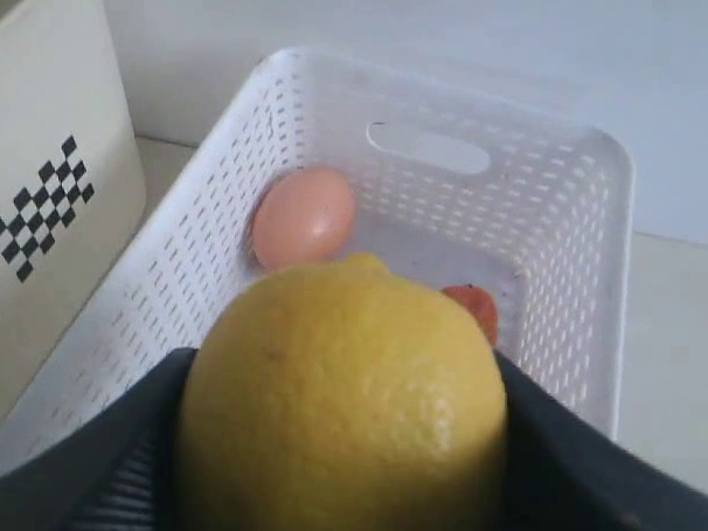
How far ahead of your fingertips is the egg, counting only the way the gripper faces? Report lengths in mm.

138 mm

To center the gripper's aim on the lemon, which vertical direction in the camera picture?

up

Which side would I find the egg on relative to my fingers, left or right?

left

